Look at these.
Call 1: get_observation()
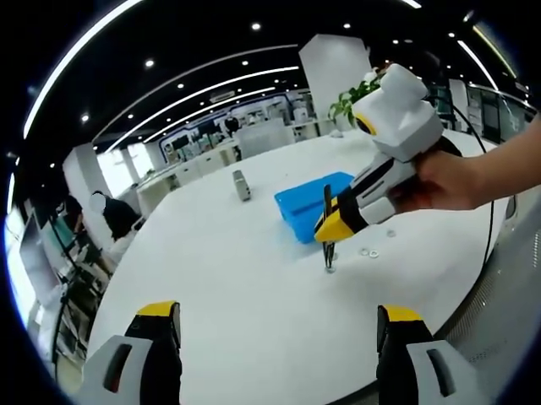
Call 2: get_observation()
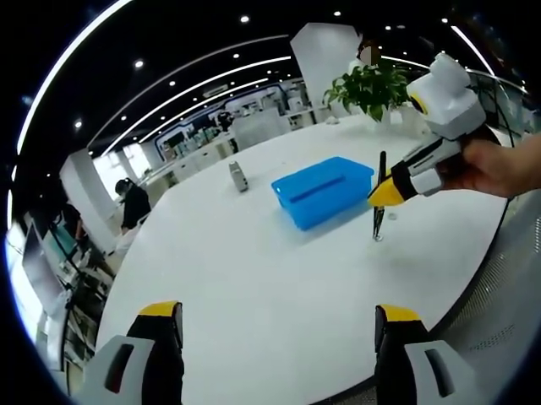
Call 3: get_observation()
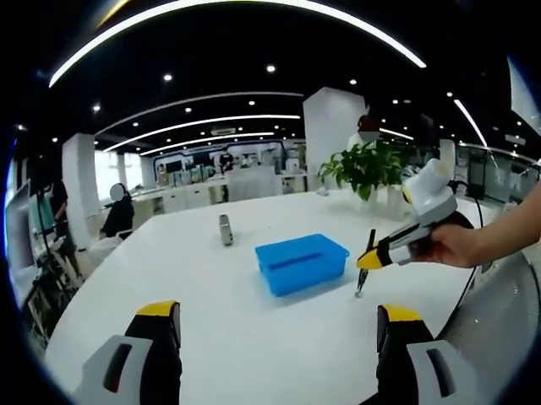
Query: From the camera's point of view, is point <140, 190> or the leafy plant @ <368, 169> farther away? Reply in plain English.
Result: Of the leafy plant @ <368, 169> and point <140, 190>, the camera is farther from point <140, 190>.
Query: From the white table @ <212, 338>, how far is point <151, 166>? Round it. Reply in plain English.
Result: The distance of the white table @ <212, 338> from point <151, 166> is about 6.4 m.
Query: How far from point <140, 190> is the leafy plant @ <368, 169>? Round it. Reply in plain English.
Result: The straight-line distance between the leafy plant @ <368, 169> and point <140, 190> is 5.3 m.
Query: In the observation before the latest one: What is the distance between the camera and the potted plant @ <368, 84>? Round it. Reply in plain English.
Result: The z-distance from the camera to the potted plant @ <368, 84> is 0.5 m.
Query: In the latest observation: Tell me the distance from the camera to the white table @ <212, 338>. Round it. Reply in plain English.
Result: The white table @ <212, 338> is at a depth of 0.2 m.
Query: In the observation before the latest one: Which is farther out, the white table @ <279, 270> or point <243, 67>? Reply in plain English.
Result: Between point <243, 67> and the white table @ <279, 270>, the one that lies farther from the camera is point <243, 67>.
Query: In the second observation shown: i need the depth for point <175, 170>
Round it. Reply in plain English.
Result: The camera's distance to point <175, 170> comes out to 2.3 m.
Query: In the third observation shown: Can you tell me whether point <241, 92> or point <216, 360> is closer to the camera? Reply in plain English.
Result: For point <241, 92> versus point <216, 360>, closer to the camera is point <216, 360>.
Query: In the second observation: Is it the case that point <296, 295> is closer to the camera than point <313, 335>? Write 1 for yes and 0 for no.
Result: 0
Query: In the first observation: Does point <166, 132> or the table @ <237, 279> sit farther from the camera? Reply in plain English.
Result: Of point <166, 132> and the table @ <237, 279>, the camera is farther from point <166, 132>.
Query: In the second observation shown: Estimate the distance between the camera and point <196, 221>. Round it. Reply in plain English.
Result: Point <196, 221> is at a depth of 0.5 m.
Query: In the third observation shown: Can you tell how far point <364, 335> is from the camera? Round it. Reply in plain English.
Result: The camera is separated from point <364, 335> by 0.2 m.
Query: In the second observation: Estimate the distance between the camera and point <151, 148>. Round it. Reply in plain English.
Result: The distance between the lens and point <151, 148> is 4.2 m.
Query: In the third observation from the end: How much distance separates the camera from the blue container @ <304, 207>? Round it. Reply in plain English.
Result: From the lens, the blue container @ <304, 207> is about 0.4 m away.
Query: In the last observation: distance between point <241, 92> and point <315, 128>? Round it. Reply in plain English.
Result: The 3D distance between point <241, 92> and point <315, 128> comes to 1.7 m.
